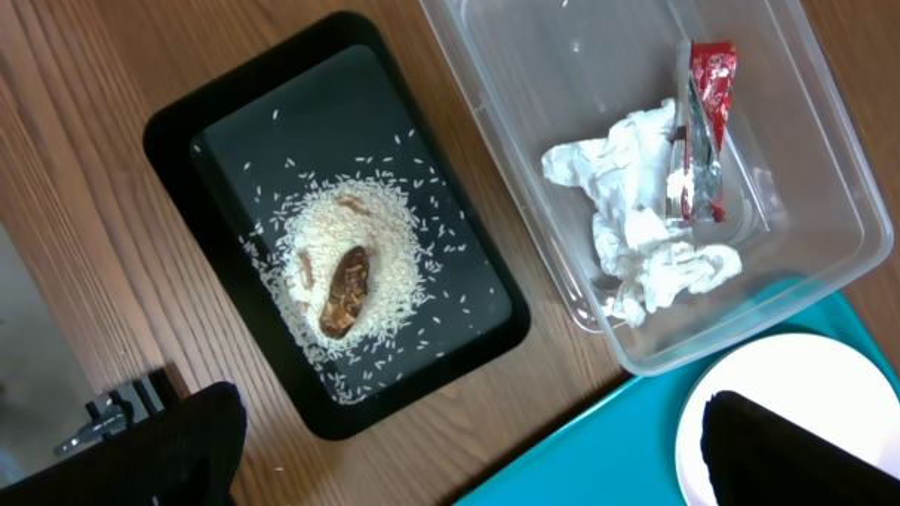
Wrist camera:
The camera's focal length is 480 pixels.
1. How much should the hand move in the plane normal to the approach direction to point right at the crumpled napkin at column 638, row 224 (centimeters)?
It's 11.4 cm right and 6.6 cm down.
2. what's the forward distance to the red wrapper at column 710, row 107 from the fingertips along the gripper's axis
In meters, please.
Around 0.272 m forward.
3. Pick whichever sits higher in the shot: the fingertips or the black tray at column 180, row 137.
The black tray at column 180, row 137 is higher in the shot.
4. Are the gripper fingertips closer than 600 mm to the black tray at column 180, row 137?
Yep.
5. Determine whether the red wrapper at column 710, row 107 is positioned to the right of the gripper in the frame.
Yep.
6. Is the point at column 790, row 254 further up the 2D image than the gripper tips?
Yep.
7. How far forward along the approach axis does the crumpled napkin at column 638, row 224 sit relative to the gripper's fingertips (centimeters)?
It's 23.7 cm.
